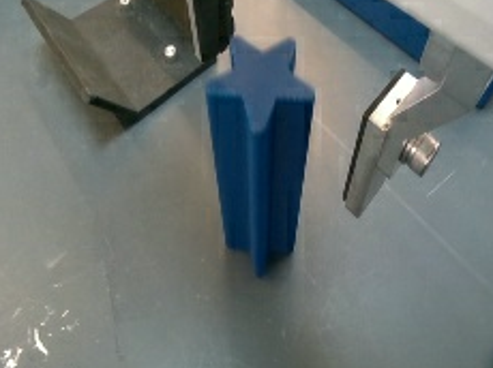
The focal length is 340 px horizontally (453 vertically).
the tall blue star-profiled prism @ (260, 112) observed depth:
13 centimetres
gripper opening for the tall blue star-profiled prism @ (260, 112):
4 centimetres
